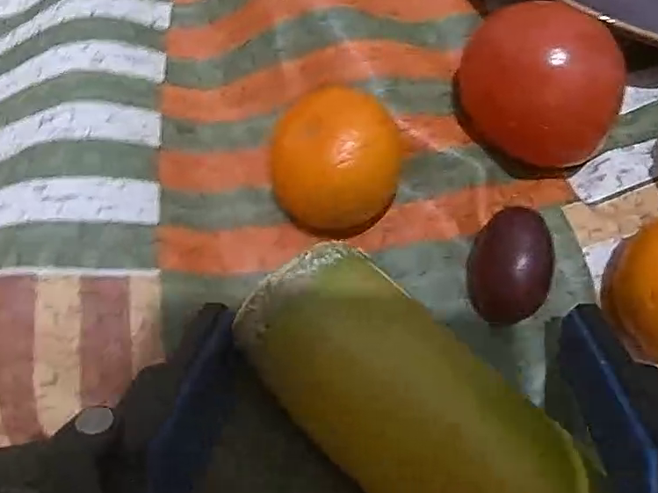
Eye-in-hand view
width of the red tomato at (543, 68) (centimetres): 4
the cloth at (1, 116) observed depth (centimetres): 13
